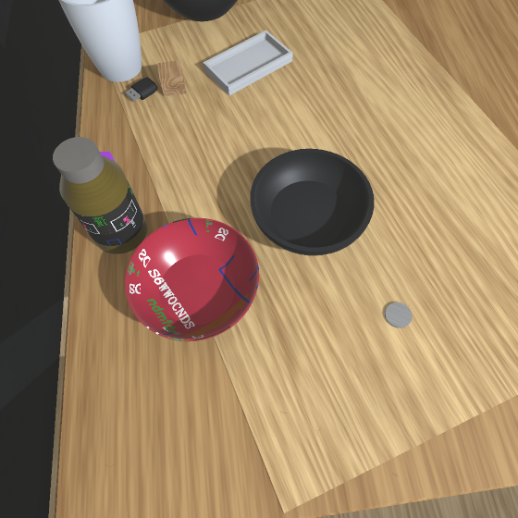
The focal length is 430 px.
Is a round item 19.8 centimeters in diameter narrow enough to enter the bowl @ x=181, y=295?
no

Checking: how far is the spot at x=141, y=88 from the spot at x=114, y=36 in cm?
5.3

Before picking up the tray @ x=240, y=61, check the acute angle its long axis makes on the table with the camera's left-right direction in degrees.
37

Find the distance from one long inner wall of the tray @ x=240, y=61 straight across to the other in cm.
4.1

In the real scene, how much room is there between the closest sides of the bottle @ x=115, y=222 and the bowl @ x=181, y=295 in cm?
1.8

